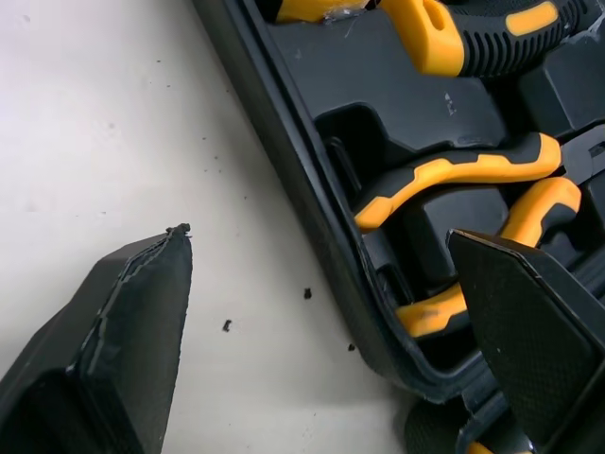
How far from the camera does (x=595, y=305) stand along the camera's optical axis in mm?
60

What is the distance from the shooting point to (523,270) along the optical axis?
6.9 cm

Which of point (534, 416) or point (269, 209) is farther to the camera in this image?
point (269, 209)

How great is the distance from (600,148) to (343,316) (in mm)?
124

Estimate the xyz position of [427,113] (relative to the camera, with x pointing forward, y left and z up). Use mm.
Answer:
(123, -42, 37)

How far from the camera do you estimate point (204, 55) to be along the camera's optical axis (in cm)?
11.9

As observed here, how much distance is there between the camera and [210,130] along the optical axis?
117mm

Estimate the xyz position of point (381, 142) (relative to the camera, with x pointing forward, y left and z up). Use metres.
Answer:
(0.116, -0.025, 0.026)

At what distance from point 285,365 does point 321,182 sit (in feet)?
0.199

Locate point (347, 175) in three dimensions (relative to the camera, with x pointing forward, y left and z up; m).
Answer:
(0.116, -0.014, 0.016)

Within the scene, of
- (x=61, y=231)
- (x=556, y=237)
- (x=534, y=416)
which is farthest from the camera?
(x=556, y=237)

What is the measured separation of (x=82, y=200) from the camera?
0.102 m

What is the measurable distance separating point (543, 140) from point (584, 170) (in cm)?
2.3

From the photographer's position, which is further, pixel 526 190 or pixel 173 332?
pixel 526 190

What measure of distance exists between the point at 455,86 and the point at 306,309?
94mm

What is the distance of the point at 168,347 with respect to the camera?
3.11 inches

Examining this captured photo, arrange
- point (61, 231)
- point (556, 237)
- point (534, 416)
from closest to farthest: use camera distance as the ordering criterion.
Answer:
point (534, 416) < point (61, 231) < point (556, 237)

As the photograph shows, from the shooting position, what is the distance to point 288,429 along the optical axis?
0.378ft

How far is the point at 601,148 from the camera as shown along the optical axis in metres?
0.146

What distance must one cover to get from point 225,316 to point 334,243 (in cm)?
4.1

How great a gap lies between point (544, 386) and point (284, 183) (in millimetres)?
81

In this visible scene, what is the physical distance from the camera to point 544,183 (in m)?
0.136

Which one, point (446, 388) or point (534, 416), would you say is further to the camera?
point (446, 388)
